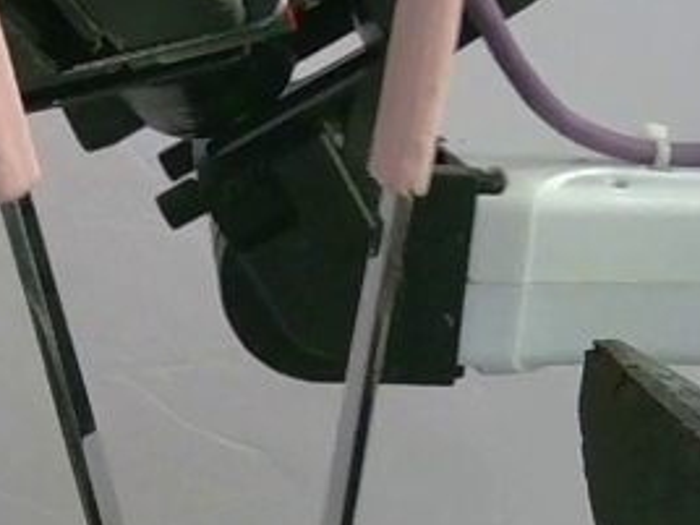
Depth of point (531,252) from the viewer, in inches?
I'd estimate 11.8 in.
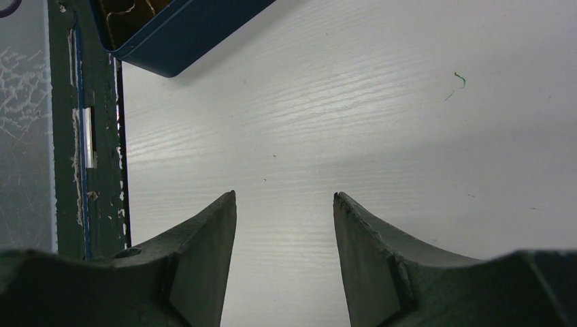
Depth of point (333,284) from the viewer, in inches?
I'd estimate 8.3 in.
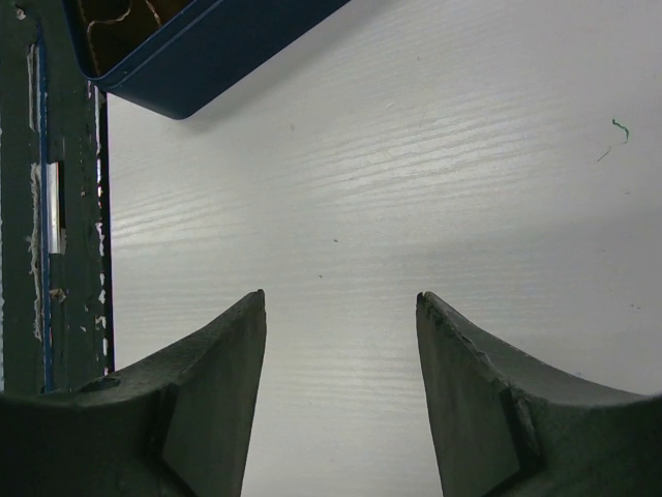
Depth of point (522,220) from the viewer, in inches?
I'd estimate 7.6 in.
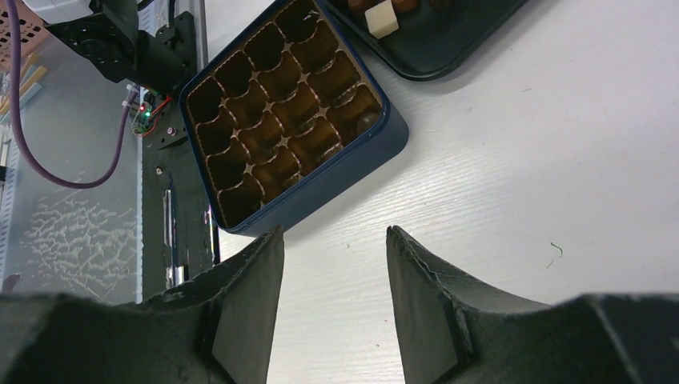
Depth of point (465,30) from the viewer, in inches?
I'd estimate 11.8 in.
